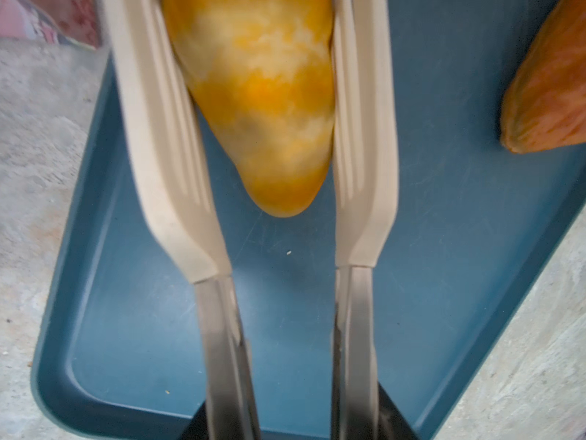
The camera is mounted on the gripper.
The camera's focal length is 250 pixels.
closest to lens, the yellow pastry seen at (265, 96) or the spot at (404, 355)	yellow pastry seen at (265, 96)
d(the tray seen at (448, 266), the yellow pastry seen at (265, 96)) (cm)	15.4
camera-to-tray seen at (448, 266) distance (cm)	16.3
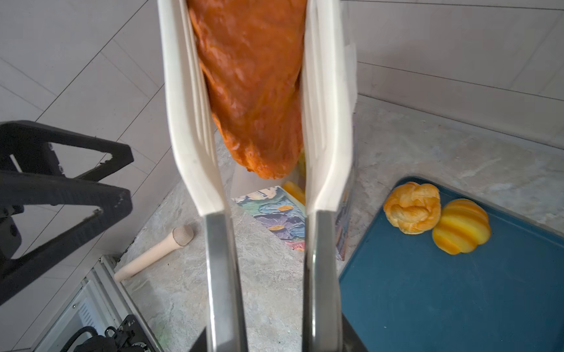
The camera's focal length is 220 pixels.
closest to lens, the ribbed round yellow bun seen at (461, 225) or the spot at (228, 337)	spot at (228, 337)
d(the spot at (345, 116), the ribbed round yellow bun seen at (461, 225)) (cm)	39.1
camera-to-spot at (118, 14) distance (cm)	46.4
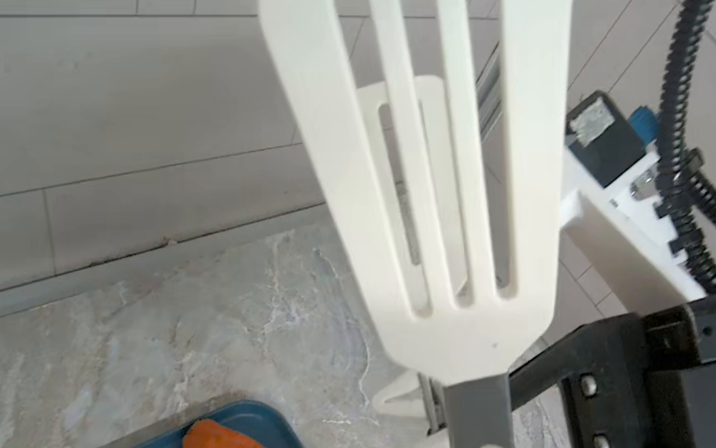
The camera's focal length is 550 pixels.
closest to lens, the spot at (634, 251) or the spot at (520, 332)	spot at (520, 332)
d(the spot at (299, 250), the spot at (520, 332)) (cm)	46.8
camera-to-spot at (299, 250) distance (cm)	58.2
